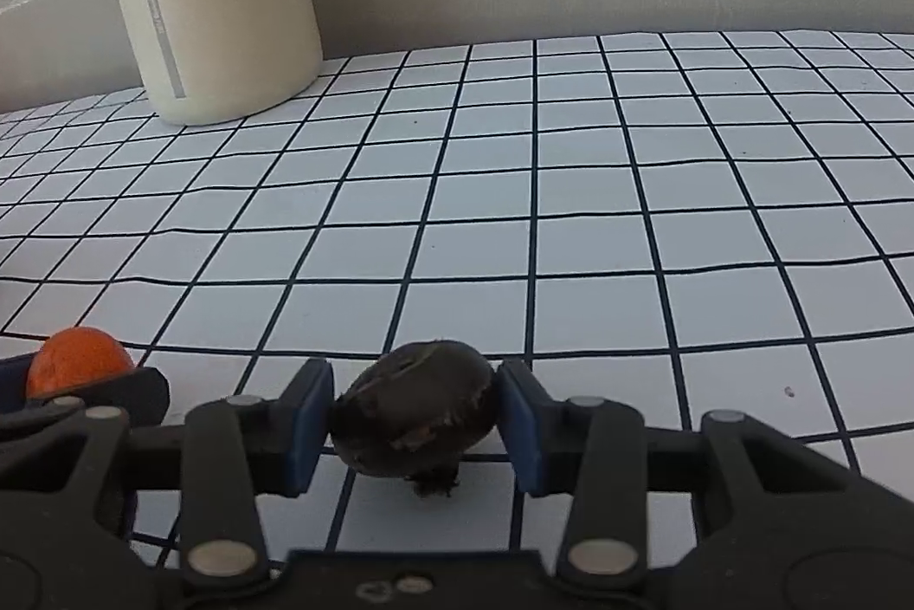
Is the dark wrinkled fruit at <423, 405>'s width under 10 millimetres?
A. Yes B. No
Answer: B
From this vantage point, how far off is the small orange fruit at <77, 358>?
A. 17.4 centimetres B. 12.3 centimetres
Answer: A
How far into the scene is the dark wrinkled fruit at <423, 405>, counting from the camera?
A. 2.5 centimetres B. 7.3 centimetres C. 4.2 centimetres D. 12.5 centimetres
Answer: D
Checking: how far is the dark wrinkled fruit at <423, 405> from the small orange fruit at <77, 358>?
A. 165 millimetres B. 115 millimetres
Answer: B
